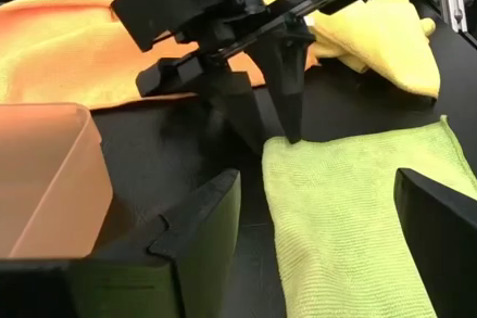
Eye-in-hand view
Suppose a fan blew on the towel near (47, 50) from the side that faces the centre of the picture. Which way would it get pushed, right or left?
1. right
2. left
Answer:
2
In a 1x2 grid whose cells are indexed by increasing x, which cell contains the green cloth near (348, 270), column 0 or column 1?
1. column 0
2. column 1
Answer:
2
